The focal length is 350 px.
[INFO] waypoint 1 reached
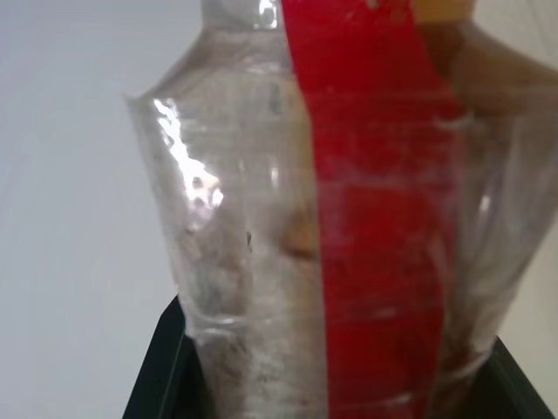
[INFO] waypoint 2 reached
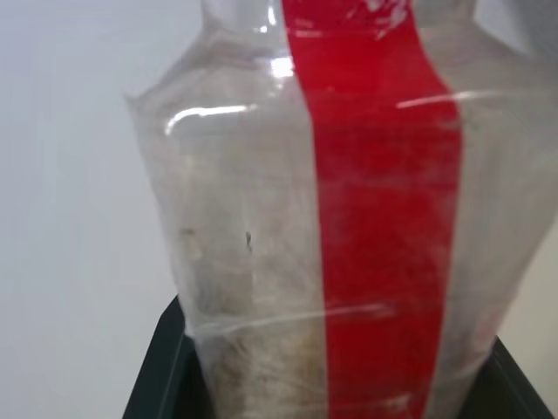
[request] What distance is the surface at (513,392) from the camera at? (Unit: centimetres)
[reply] 6.1
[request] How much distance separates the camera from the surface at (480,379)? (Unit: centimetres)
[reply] 6.8
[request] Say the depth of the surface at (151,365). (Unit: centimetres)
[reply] 6.2
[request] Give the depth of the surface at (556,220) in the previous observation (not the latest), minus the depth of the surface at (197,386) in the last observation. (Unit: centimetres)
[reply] 7.5
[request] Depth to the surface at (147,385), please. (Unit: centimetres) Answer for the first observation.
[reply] 6.0
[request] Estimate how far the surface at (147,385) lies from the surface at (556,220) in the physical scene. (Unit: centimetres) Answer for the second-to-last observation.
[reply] 16.2
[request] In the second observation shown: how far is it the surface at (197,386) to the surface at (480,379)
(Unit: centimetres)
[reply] 5.7
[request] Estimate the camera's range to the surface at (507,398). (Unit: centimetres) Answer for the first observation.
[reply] 6.3
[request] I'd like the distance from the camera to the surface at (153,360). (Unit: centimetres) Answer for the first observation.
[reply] 6.4
